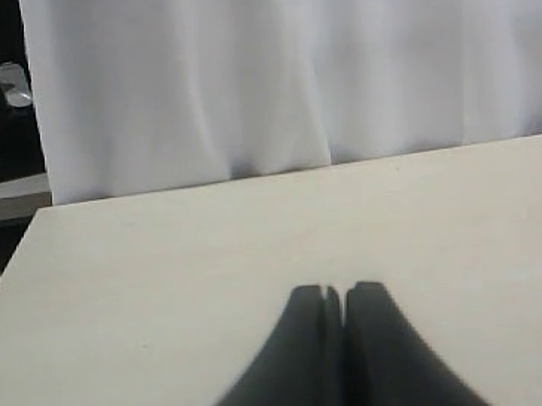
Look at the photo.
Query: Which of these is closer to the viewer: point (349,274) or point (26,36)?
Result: point (349,274)
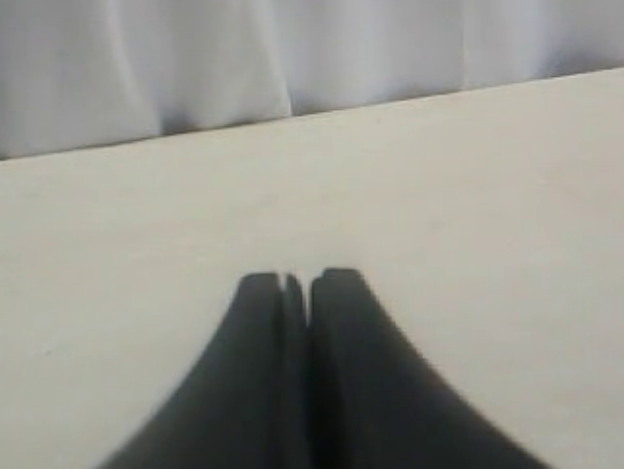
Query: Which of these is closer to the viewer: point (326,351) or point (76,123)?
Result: point (326,351)
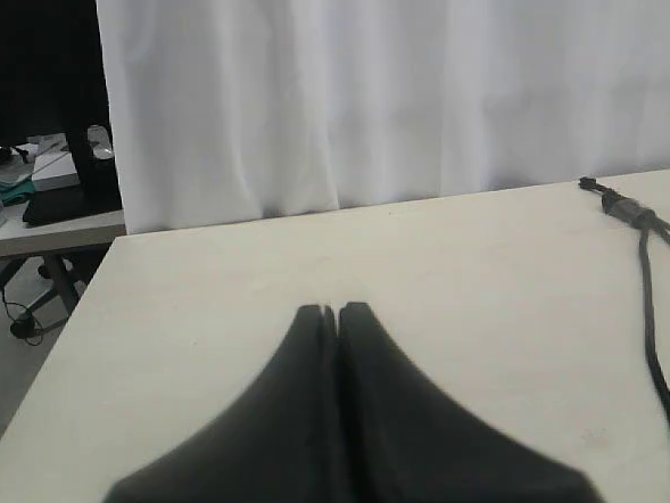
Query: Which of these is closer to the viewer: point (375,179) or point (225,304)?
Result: point (225,304)
